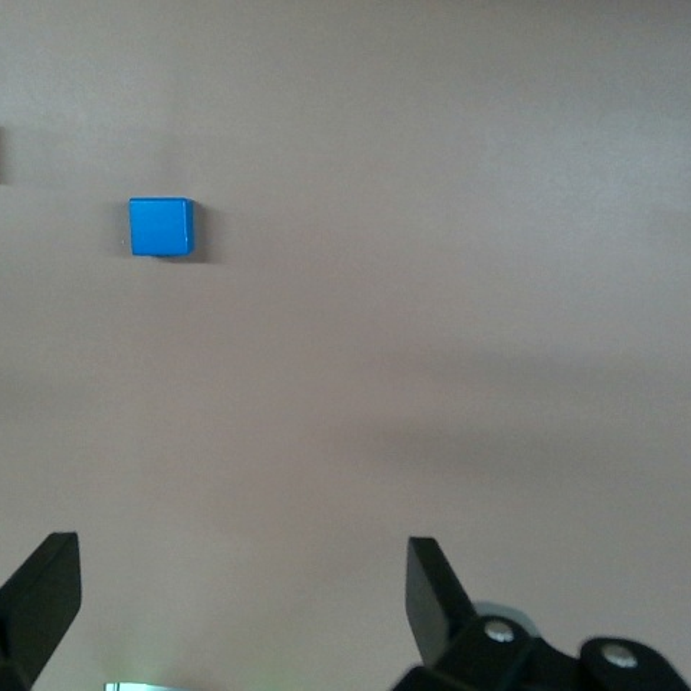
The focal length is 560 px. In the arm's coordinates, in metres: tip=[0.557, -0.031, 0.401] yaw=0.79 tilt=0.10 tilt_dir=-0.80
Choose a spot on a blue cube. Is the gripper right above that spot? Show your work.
Blue cube: pixel (161, 229)
Spot straight below the gripper: (271, 323)
Gap right in the image ~ -0.094 m
Gap up in the image ~ 0.092 m
Image right, in the arm's axes = (cos(yaw), sin(yaw)) = (cos(0.79), sin(0.79)) = (0.704, 0.710)
Image up, in the arm's axes = (-sin(yaw), cos(yaw)) = (-0.710, 0.704)
Move = gap right * image right + gap up * image up = -0.094 * (0.704, 0.710) + 0.092 * (-0.710, 0.704) = (-0.131, -0.002) m
Target = tip + move = (0.557, -0.031) + (-0.131, -0.002) = (0.426, -0.033) m
Length of the move = sqrt((-0.131)**2 + (-0.002)**2) = 0.131 m
Lined up (within 0.02 m)? 0.131 >= 0.02, so no
